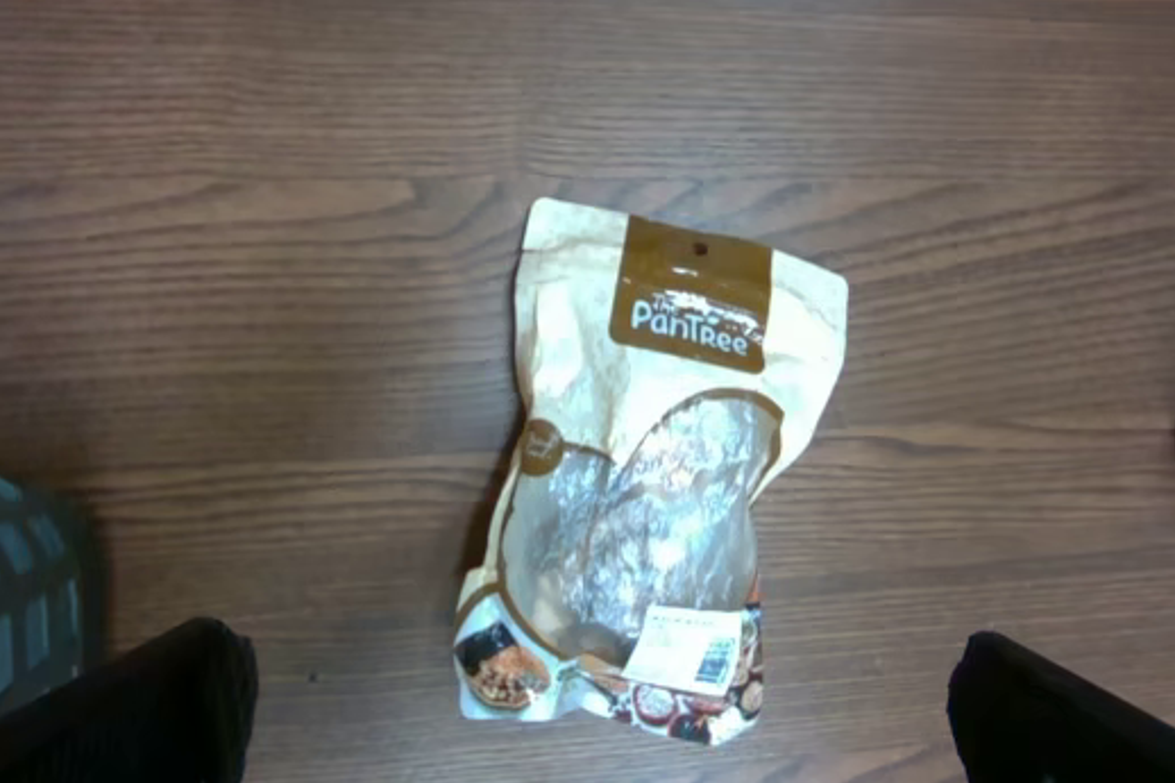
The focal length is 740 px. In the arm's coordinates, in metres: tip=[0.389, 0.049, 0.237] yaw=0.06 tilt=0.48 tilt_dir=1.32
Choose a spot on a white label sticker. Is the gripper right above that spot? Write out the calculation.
White label sticker: pixel (688, 650)
Where the gripper would land: (516, 482)
Gap right in the image ~ 0.072 m
Gap up in the image ~ -0.071 m
Image right, in the arm's axes = (cos(yaw), sin(yaw)) = (cos(0.06), sin(0.06)) = (0.998, 0.060)
Image up, in the arm's axes = (-sin(yaw), cos(yaw)) = (-0.060, 0.998)
Move = gap right * image right + gap up * image up = 0.072 * (0.998, 0.060) + (-0.071) * (-0.060, 0.998) = (0.076, -0.067) m
Goal = tip + move = (0.389, 0.049) + (0.076, -0.067) = (0.465, -0.018) m
Length of the move = sqrt(0.076**2 + (-0.067)**2) = 0.101 m
Lined up (within 0.02 m)? 0.101 >= 0.02, so no
